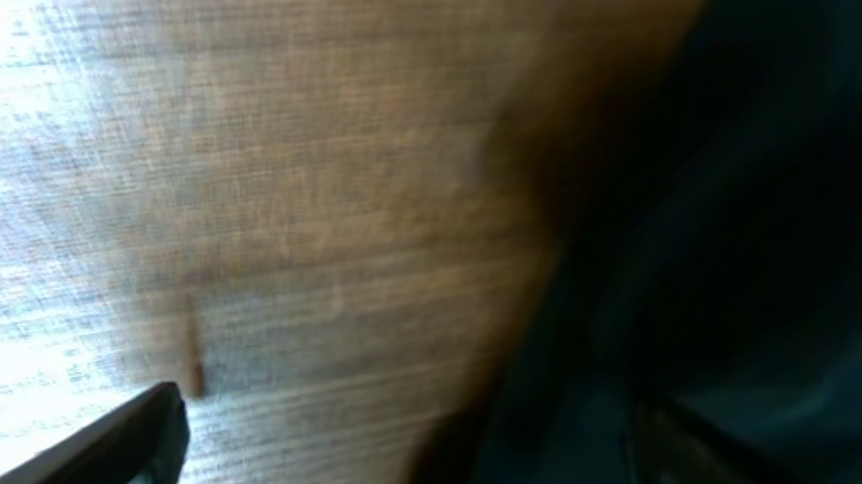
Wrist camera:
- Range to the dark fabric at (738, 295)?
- 129 mm
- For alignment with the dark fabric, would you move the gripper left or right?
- right
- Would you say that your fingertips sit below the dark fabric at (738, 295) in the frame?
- yes
